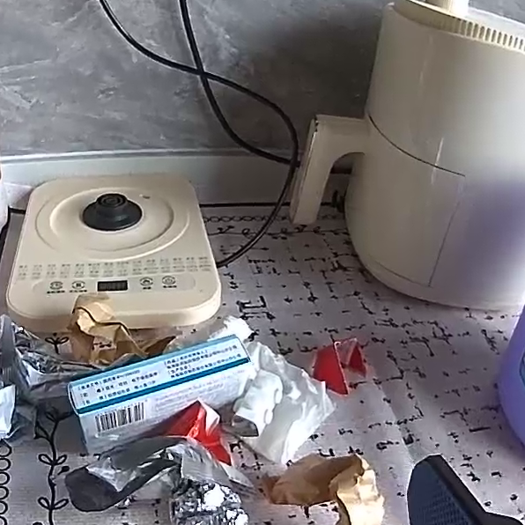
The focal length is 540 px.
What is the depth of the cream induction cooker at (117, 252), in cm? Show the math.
True span ~ 16.9 cm
Edges: (15, 257), (210, 248)
Span in the image = sqrt((210 - 15)**2 + (257 - 248)**2) = 195 px
Distance from the camera = focal length * true span / span in the image = 540 * 16.9 / 195 = 46.8 cm
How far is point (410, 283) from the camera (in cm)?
45.1
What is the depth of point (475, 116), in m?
0.35
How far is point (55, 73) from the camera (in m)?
0.50
